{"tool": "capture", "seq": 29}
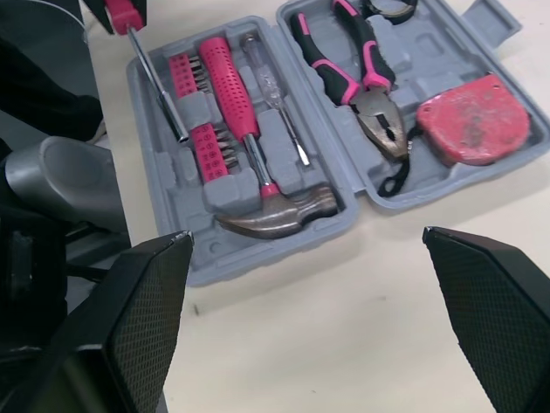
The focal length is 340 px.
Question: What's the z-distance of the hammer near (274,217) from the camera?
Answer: about 20.9cm

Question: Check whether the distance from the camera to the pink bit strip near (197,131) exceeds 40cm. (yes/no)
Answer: no

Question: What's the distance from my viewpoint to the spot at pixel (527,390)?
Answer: about 6.2cm

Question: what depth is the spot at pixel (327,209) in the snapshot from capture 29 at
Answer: about 20.8cm

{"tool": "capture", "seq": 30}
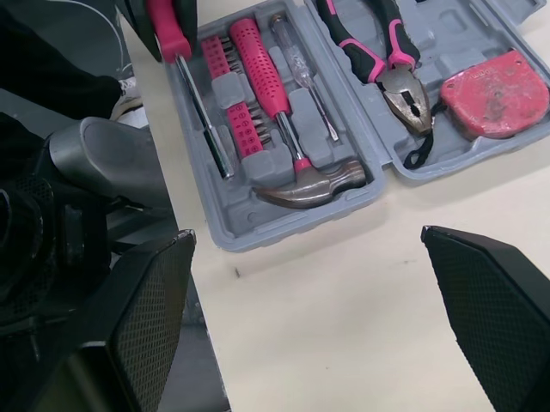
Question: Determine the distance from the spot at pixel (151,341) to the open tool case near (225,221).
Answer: about 16.6cm

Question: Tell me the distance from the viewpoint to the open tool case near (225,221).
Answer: about 23.3cm

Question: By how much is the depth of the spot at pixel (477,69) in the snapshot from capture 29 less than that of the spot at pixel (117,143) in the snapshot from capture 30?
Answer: 15.4cm

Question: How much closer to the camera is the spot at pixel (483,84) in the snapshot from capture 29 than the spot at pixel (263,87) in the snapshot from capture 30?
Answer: 3.9cm

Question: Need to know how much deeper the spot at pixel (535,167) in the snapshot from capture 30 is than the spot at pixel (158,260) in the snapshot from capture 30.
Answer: about 14.2cm

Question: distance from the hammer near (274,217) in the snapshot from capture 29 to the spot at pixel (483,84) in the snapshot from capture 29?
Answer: about 16.1cm

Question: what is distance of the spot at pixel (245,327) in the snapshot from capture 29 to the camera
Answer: about 20.0cm

